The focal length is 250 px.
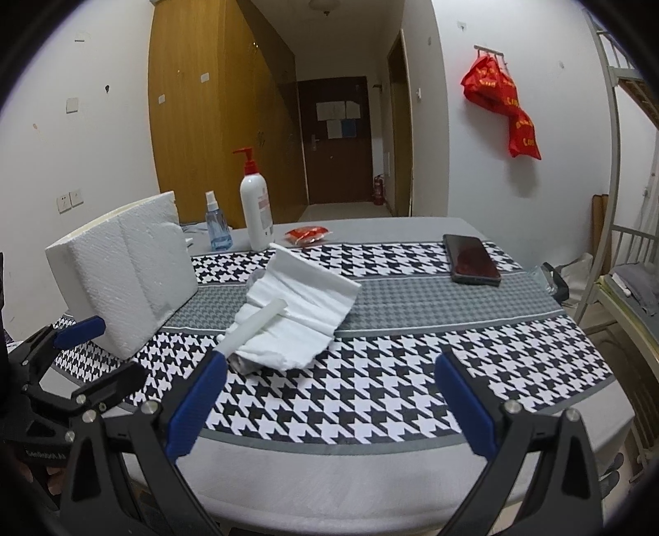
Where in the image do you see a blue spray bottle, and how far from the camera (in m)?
(217, 226), 0.482 m

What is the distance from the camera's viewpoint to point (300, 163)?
341.2 centimetres

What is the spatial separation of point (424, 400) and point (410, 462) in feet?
0.183

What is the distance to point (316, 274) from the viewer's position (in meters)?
0.272

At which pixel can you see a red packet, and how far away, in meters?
[309, 235], 0.464 meters

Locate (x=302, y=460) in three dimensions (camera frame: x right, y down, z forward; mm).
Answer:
(-20, 126, 143)

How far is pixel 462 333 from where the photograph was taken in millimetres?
237

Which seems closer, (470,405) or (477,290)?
(470,405)

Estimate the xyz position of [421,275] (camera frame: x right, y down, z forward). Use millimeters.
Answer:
(130, -7, 346)

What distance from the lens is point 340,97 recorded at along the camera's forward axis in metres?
3.040

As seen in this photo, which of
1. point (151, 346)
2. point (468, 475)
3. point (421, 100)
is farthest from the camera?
point (421, 100)

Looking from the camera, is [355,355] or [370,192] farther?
[370,192]

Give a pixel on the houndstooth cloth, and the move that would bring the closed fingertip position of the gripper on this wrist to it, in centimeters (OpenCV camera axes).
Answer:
[349, 400], offset (1.5, 6.0, 5.9)

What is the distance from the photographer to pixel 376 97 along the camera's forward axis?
2.990 meters

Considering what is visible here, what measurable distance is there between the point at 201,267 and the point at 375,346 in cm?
36.5

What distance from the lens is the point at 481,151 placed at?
106.4cm

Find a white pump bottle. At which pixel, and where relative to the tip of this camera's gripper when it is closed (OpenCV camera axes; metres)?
[258, 210], offset (-0.132, -0.164, 0.306)

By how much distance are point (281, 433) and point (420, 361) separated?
137mm

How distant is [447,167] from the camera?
1.170 m

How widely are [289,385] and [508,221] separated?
1.591 m

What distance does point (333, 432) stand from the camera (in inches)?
6.40

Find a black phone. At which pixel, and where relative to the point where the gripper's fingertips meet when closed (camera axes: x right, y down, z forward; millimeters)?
(471, 257), offset (225, -73, 229)

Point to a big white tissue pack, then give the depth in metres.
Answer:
[123, 273], 0.219 metres
